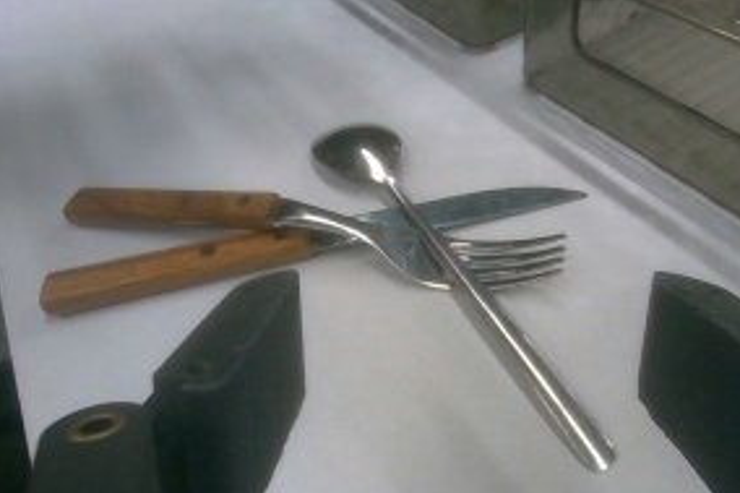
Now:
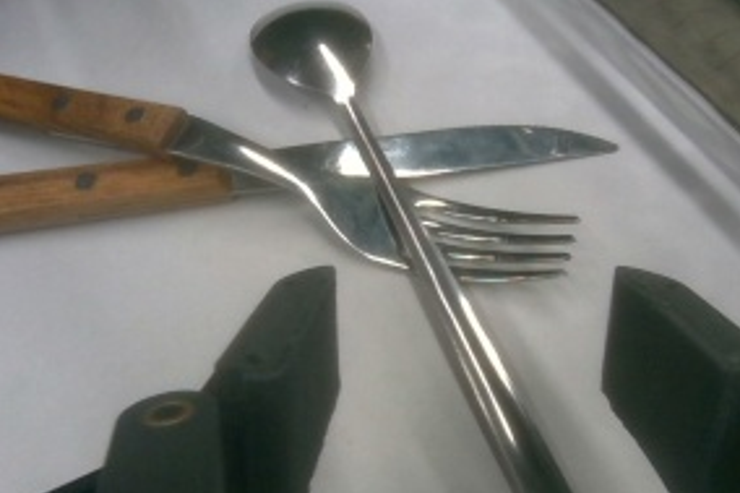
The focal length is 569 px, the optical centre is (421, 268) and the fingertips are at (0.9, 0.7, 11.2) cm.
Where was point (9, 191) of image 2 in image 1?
[152, 262]
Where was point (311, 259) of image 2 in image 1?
[376, 291]
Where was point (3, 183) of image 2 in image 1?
[148, 258]
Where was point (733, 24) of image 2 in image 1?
[655, 108]
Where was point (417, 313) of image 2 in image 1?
[460, 320]
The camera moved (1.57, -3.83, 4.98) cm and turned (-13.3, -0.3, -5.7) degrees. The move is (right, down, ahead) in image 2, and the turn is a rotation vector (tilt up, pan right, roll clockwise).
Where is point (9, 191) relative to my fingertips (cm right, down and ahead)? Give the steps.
Match in image 1: (152, 262)
Lens distortion: small
With the camera's turn undone = (152, 262) rotated by (13.3, 0.3, 5.7) degrees = (155, 100)
Disparity in x = 155 - 9 = 146 px
Pixels from centre = 155 - 421 = -266 px
Depth = (focal length · move right - pixels from centre · move ahead) / disparity = (569 · 1.57 - (-266) · 4.98) / 146 = (893.33 - (-1324.68)) / 146 = 2218.01 / 146 = 15.2 cm
Right of the camera ≈ -11.2 cm
Down from the camera ≈ -2.1 cm
Offset = (right, down, depth) - fingertips = (-11.2, -2.1, 15.2) - (0.9, 0.7, 11.2) = (-12.1, -2.8, 4.0) cm
Between the fingers? no
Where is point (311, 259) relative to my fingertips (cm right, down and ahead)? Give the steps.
Match in image 1: (376, 291)
Lens distortion: small
With the camera's turn undone = (376, 291) rotated by (13.3, 0.3, 5.7) degrees = (383, 153)
Disparity in y = 153 - 259 = -106 px
Pixels from centre = 153 - 268 = -115 px
Depth = (focal length · move down - pixels from centre · move ahead) / disparity = (569 · (-3.83) - (-115) · 4.98) / (-106) = (-2179.27 - (-572.7)) / (-106) = -1606.57 / (-106) = 15.2 cm
Right of the camera = (x - centre x) · depth / focal length = (311 - 421) · 15.2 / 569 = -2.9 cm
Down from the camera = (y - centre y) · depth / focal length = (259 - 268) · 15.2 / 569 = -0.2 cm
Offset = (right, down, depth) - fingertips = (-2.9, -0.2, 15.2) - (0.9, 0.7, 11.2) = (-3.8, -0.9, 4.0) cm
Between the fingers? no
